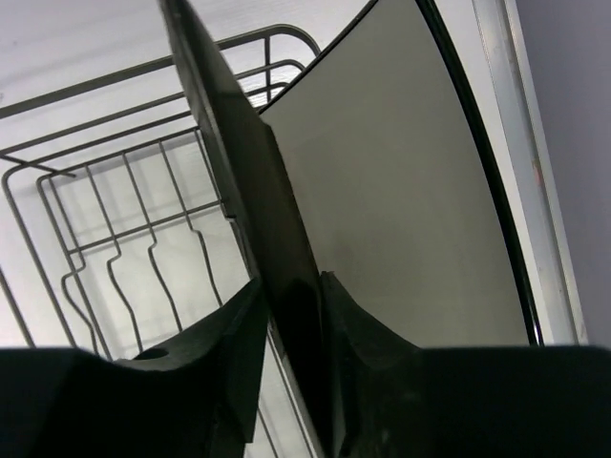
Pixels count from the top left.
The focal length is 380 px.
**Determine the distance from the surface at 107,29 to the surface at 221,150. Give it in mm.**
About 290 mm apart.

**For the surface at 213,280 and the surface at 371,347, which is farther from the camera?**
The surface at 213,280 lies farther out.

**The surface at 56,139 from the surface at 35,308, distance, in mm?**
Just about 147 mm.

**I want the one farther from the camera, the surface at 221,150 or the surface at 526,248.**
The more distant is the surface at 526,248.

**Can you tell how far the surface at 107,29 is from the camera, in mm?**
I'd estimate 314 mm.

